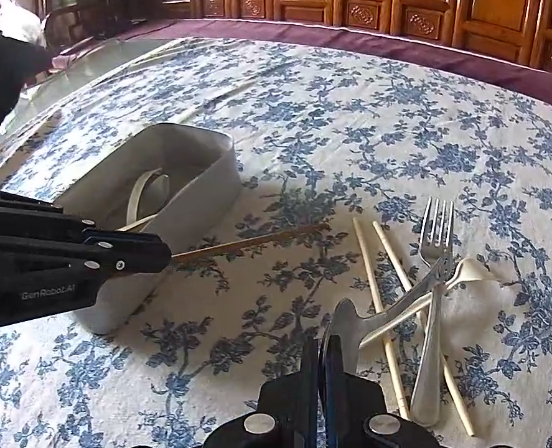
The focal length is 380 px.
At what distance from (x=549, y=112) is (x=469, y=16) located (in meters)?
0.73

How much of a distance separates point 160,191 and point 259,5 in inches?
53.19

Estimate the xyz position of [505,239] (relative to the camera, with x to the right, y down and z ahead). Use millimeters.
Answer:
(205, 11, 300)

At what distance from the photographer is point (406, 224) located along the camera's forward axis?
0.33 meters

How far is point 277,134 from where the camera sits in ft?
1.49

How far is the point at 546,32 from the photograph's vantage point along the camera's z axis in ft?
2.83

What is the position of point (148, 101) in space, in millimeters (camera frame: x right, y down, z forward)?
(-211, -200, 582)

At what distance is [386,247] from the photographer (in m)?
0.30

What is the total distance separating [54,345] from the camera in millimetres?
264

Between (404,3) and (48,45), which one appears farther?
(48,45)

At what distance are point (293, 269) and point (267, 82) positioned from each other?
387 mm

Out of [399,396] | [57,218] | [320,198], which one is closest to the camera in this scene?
[57,218]

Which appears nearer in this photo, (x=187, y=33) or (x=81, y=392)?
(x=81, y=392)

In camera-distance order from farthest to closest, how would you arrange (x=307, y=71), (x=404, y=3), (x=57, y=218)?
(x=404, y=3) → (x=307, y=71) → (x=57, y=218)

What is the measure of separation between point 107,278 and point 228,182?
7.35 inches

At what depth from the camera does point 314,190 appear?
369 mm

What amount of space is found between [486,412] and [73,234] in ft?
0.88

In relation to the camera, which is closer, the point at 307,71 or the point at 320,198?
the point at 320,198

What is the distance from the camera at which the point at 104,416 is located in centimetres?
21.9

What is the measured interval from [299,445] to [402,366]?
7.09 inches

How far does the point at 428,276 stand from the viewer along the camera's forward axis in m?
0.27

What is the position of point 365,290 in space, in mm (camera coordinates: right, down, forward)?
(67, 50, 278)

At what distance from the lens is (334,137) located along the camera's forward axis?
0.44m
